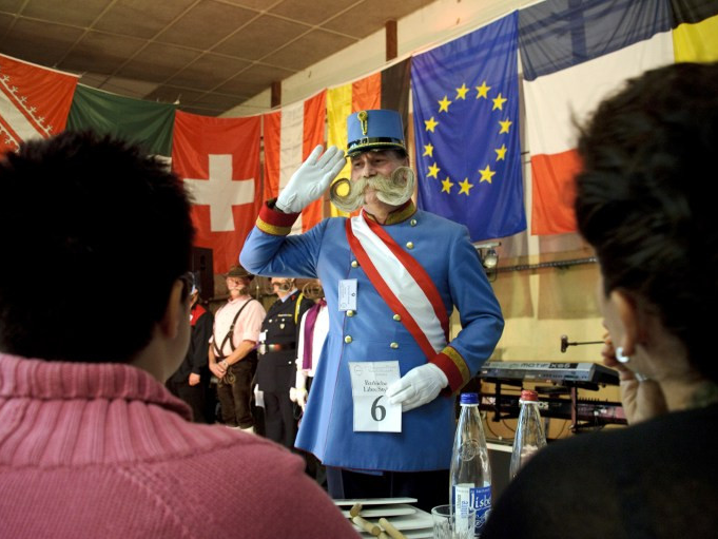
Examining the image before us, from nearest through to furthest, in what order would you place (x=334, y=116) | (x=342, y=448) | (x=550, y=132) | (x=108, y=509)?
(x=108, y=509), (x=342, y=448), (x=550, y=132), (x=334, y=116)

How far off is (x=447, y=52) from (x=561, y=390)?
9.58 ft

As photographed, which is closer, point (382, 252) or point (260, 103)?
point (382, 252)

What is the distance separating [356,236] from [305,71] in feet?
22.8

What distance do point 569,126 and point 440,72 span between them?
5.50m

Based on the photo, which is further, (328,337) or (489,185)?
(489,185)

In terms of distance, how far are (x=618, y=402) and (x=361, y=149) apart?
3.57 metres

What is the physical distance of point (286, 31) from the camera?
7610 millimetres

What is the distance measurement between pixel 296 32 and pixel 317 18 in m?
0.42

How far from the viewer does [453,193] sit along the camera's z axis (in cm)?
572

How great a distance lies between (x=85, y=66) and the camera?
341 inches

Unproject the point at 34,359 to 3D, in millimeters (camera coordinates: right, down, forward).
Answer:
(-345, 95, 754)

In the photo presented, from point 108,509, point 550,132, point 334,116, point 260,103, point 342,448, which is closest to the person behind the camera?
point 108,509

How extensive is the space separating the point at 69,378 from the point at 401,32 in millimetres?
7146

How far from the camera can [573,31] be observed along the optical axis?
4.98m

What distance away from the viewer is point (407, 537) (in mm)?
1225

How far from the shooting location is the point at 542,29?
5.20 meters

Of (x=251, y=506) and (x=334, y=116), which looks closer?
(x=251, y=506)

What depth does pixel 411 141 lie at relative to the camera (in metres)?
6.51

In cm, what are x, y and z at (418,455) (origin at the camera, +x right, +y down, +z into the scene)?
(16, 51, 193)

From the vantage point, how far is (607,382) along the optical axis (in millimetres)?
4482

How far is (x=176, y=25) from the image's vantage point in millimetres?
7478

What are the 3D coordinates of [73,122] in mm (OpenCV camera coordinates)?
(-2865, -1470, 7112)
